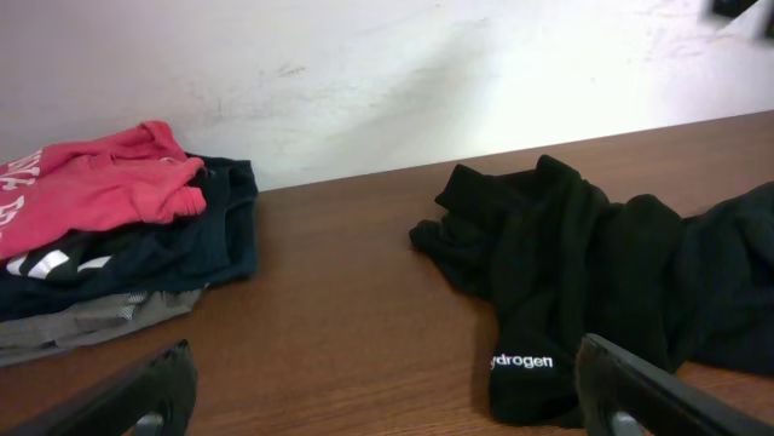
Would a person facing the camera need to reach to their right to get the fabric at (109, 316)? Yes.
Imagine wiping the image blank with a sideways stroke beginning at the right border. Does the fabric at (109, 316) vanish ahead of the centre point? No.
